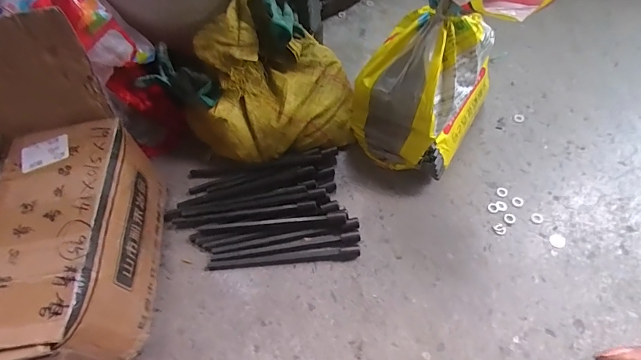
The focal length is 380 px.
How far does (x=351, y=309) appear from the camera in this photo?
1.781 feet

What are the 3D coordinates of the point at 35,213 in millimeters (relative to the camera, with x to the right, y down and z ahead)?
(-341, 40, 449)

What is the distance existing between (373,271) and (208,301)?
25.0 centimetres

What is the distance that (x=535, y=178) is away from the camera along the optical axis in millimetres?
633

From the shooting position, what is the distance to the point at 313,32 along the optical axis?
28.21 inches

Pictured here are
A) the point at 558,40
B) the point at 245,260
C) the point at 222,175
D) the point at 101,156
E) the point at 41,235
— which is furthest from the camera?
the point at 558,40

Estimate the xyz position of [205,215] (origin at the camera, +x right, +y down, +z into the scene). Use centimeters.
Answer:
(-18.9, 5.8, 61.7)

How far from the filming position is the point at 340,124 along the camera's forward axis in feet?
2.19

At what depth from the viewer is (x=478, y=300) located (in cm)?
53.5

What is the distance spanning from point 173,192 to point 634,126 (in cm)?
82.4

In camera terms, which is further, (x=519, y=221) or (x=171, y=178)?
(x=171, y=178)

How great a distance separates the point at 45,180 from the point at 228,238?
0.836 ft

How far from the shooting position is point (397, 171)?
655 millimetres

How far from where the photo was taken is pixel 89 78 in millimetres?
481

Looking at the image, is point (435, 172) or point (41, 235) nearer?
point (41, 235)

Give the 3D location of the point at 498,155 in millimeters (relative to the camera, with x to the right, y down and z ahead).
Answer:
(309, -42, 660)

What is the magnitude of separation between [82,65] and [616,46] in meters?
0.96

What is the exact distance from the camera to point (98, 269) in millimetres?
416

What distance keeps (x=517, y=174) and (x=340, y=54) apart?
439 mm

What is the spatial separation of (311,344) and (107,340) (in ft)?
0.82

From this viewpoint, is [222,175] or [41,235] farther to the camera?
[222,175]

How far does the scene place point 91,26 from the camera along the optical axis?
0.49 m

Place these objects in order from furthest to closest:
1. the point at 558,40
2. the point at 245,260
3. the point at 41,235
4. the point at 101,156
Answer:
the point at 558,40 > the point at 245,260 > the point at 101,156 > the point at 41,235
